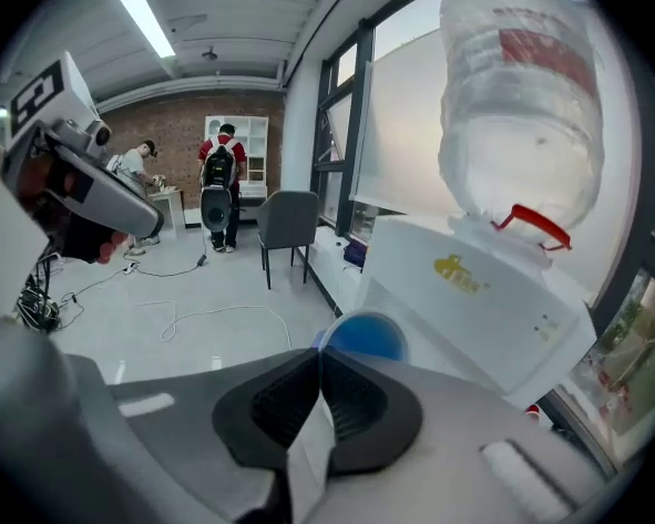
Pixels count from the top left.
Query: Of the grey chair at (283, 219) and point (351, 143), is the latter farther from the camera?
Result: yes
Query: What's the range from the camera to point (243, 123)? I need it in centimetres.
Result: 201.7 centimetres
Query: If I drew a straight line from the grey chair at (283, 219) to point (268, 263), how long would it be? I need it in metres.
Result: 0.386 metres
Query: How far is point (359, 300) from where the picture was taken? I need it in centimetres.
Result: 30.6 centimetres
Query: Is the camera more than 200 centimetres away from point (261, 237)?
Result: no
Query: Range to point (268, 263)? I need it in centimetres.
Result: 123.2 centimetres
